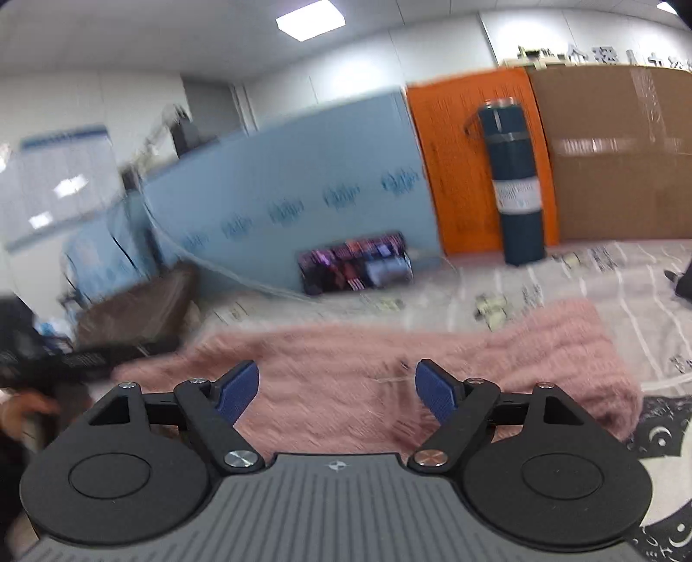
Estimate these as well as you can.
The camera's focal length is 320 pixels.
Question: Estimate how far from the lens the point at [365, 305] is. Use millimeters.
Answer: Roughly 412 mm from the viewpoint.

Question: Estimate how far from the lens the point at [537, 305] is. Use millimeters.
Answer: Roughly 256 mm from the viewpoint.

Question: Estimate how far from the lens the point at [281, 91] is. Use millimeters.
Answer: Roughly 3658 mm from the viewpoint.

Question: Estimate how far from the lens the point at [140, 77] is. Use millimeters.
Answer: Roughly 2284 mm from the viewpoint.

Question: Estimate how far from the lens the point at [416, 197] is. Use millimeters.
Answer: Roughly 435 mm from the viewpoint.

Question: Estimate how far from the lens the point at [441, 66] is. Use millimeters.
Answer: Roughly 3015 mm from the viewpoint.

